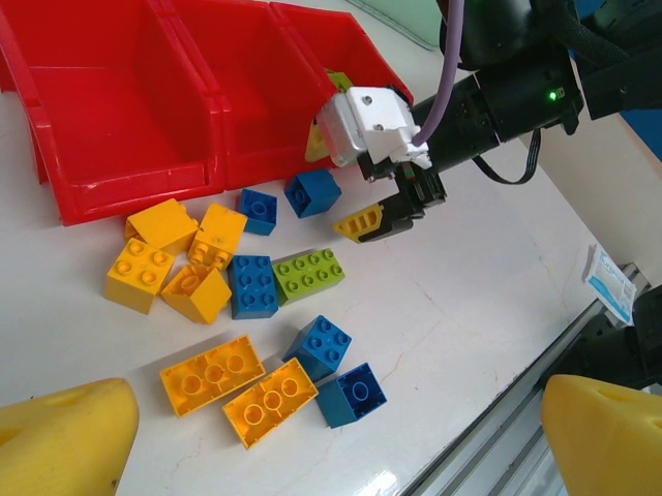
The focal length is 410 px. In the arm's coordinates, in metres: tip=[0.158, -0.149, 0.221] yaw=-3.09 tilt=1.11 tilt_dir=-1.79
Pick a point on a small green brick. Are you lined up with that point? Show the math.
Small green brick: pixel (304, 276)
Spot straight below the gripper: (178, 473)
Offset right in the image ~ 0.071 m
Offset up in the image ~ 0.146 m
Image right, in the arm's axes = (cos(yaw), sin(yaw)) = (cos(-3.09), sin(-3.09)) = (-0.999, -0.052)
Image up, in the arm's axes = (-sin(yaw), cos(yaw)) = (0.052, -0.999)
Move = offset right * image right + offset up * image up = 0.071 * (-0.999, -0.052) + 0.146 * (0.052, -0.999) = (-0.063, -0.150) m
Goal = tip + move = (0.158, -0.149) + (-0.063, -0.150) = (0.095, -0.299) m
Length of the move = sqrt((-0.063)**2 + (-0.150)**2) = 0.163 m
Lined up (within 0.02 m)? 0.163 >= 0.02, so no
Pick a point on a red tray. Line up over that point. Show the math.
Red tray: pixel (157, 100)
Spot straight below the gripper: (178, 473)
Offset right in the image ~ -0.078 m
Offset up in the image ~ 0.284 m
Image right, in the arm's axes = (cos(yaw), sin(yaw)) = (cos(-3.09), sin(-3.09)) = (-0.999, -0.052)
Image up, in the arm's axes = (-sin(yaw), cos(yaw)) = (0.052, -0.999)
Move = offset right * image right + offset up * image up = -0.078 * (-0.999, -0.052) + 0.284 * (0.052, -0.999) = (0.093, -0.280) m
Goal = tip + move = (0.158, -0.149) + (0.093, -0.280) = (0.251, -0.429) m
Length of the move = sqrt(0.093**2 + (-0.280)**2) = 0.295 m
Lined up already (within 0.02 m)? 0.295 >= 0.02, so no
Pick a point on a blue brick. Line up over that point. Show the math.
Blue brick: pixel (353, 395)
Spot straight below the gripper: (178, 473)
Offset right in the image ~ 0.104 m
Offset up in the image ~ 0.050 m
Image right, in the arm's axes = (cos(yaw), sin(yaw)) = (cos(-3.09), sin(-3.09)) = (-0.999, -0.052)
Image up, in the arm's axes = (-sin(yaw), cos(yaw)) = (0.052, -0.999)
Move = offset right * image right + offset up * image up = 0.104 * (-0.999, -0.052) + 0.050 * (0.052, -0.999) = (-0.101, -0.055) m
Goal = tip + move = (0.158, -0.149) + (-0.101, -0.055) = (0.057, -0.204) m
Length of the move = sqrt((-0.101)**2 + (-0.055)**2) = 0.115 m
Lined up already (within 0.02 m)? 0.115 >= 0.02, so no
